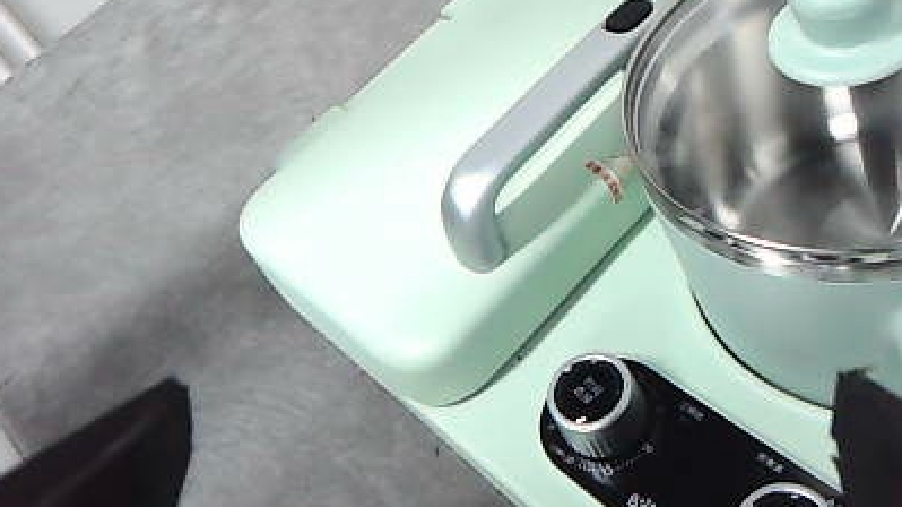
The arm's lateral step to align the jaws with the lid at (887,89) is 12 cm to the right.
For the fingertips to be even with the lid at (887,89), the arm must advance 20 cm.
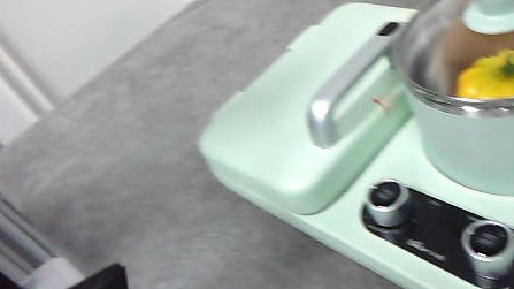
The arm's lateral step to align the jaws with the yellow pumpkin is 15 cm to the right.
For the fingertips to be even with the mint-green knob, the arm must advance 25 cm.
